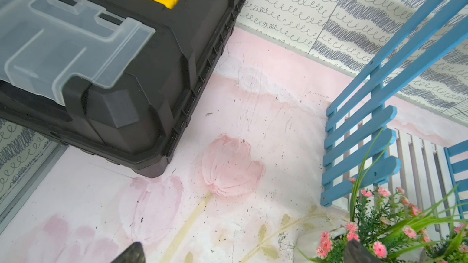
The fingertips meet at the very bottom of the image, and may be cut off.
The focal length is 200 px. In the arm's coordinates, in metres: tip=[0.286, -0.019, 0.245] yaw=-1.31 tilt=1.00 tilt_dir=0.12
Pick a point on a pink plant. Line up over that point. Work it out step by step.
Pink plant: at (399, 244)
Going straight down, the gripper lands at: (208, 258)
Error right in the image ≈ 0.178 m
Error up in the image ≈ 0.011 m
Image right, in the arm's axes = (cos(yaw), sin(yaw)) = (cos(-1.31), sin(-1.31)) = (0.258, -0.966)
Image up, in the arm's axes = (-sin(yaw), cos(yaw)) = (0.966, 0.258)
Move = error right · image right + error up · image up = 0.178 · (0.258, -0.966) + 0.011 · (0.966, 0.258) = (0.057, -0.169) m
New position = tip + move = (0.286, -0.019) + (0.057, -0.169) = (0.343, -0.188) m
Distance to move = √(0.057² + (-0.169)²) = 0.178 m
Lined up before the move (within 0.02 m)? 0.178 ≥ 0.02, so no
